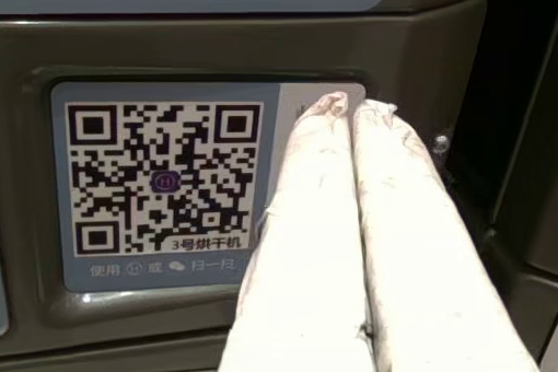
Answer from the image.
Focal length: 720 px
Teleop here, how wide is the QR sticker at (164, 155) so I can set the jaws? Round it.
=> A gripper closing on the QR sticker at (164, 155) needs an opening of about 6 centimetres.
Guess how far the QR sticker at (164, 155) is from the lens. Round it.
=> The range from the camera to the QR sticker at (164, 155) is 24 centimetres.
